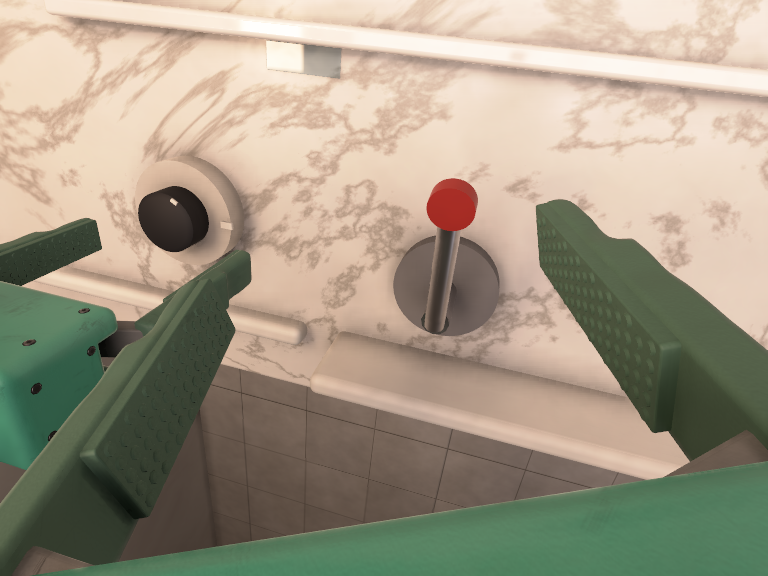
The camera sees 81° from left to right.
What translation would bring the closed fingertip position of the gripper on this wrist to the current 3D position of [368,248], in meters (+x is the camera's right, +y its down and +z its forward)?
(-0.014, -0.038, 0.344)

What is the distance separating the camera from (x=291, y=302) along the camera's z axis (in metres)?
0.549

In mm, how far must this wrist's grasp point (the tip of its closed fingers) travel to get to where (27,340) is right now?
133

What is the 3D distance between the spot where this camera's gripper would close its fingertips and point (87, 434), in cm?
8.7

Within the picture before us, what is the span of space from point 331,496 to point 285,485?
0.763 feet

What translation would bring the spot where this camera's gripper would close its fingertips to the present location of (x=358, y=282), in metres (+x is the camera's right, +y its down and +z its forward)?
(-0.026, -0.001, 0.366)

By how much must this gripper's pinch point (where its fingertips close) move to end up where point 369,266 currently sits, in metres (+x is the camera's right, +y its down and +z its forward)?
(-0.013, -0.019, 0.353)

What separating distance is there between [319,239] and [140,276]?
0.270m

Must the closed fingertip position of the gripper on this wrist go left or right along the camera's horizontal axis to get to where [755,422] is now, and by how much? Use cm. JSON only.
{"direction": "right", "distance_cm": 5.3}

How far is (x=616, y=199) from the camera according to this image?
1.329ft

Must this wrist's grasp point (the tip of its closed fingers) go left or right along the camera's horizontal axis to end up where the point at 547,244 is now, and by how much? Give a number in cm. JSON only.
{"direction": "right", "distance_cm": 5.0}

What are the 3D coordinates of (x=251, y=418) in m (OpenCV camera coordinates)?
(-0.587, 0.578, 1.985)

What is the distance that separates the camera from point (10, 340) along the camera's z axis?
0.166m

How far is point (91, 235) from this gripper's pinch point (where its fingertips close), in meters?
0.252

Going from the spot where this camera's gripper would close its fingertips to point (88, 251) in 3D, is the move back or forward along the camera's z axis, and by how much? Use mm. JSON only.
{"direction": "forward", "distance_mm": 157}

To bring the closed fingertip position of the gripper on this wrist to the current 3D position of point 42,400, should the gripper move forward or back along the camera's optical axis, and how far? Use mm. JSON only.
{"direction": "forward", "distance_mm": 20}

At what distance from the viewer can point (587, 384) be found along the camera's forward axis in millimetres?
495

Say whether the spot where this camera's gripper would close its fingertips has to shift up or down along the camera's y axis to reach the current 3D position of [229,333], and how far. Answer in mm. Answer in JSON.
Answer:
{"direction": "down", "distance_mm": 20}

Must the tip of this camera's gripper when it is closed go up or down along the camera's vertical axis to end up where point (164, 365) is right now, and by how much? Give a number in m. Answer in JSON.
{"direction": "down", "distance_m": 0.024}

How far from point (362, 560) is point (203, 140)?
20.27 inches
